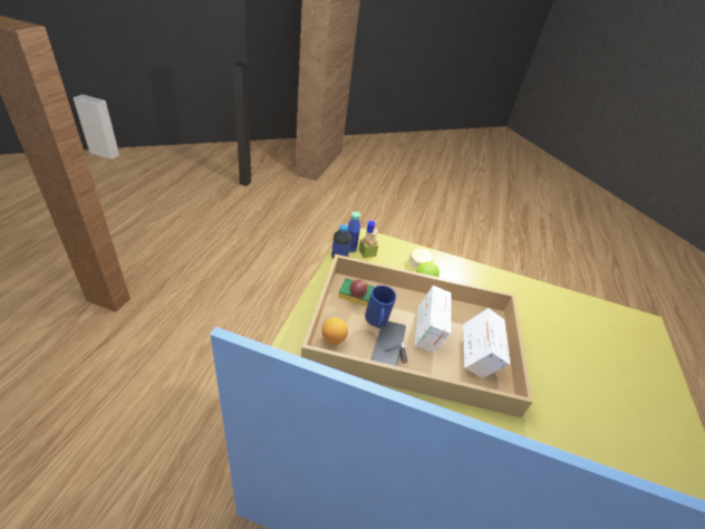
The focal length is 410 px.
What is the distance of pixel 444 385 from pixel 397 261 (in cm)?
55.8

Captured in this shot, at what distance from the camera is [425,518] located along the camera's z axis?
963 millimetres

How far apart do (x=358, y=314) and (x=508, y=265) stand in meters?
1.717

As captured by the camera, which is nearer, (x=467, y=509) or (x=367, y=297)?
(x=467, y=509)

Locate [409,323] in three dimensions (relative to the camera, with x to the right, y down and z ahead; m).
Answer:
(0.179, 0.182, 1.274)

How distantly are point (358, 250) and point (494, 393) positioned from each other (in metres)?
0.703

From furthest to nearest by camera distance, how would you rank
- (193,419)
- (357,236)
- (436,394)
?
1. (193,419)
2. (357,236)
3. (436,394)

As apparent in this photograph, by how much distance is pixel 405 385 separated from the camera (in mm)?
1081

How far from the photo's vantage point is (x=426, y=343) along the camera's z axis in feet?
3.847

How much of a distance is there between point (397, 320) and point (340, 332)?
226 mm

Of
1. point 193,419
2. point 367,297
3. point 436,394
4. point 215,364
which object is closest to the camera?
point 215,364

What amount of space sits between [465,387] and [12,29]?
5.347 feet

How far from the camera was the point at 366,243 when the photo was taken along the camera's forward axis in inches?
57.85

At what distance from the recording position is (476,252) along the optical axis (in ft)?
8.940

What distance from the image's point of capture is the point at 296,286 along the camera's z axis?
2265 millimetres

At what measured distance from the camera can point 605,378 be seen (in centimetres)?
120.9

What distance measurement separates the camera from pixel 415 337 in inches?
47.78

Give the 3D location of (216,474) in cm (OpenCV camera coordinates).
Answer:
(-48.9, 75.9, 148.0)

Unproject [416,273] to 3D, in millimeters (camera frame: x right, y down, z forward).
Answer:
(211, 31, 1345)

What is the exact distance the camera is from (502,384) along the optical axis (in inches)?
44.98

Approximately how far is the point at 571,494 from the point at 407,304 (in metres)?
0.703

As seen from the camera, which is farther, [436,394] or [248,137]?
[248,137]
